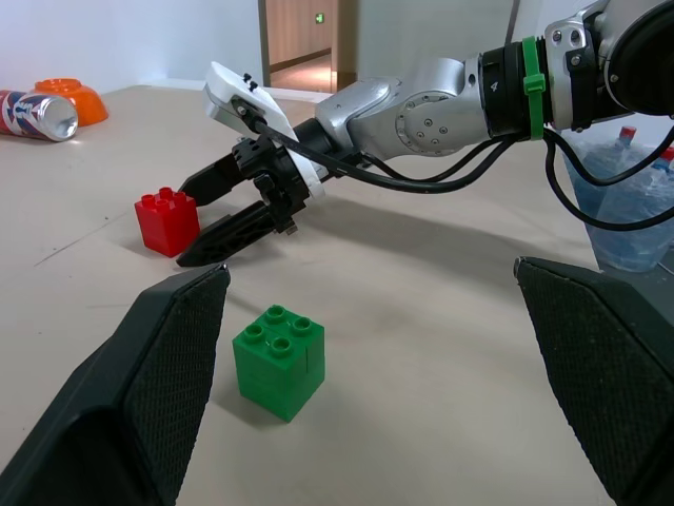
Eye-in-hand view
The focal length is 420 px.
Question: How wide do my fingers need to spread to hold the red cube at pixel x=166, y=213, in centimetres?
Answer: 4.1 cm.

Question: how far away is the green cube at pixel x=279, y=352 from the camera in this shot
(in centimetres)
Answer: 17.6 cm.

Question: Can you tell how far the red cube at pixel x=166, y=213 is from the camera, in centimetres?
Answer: 28.6 cm.

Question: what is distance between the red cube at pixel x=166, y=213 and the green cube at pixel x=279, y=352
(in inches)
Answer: 6.3 in.

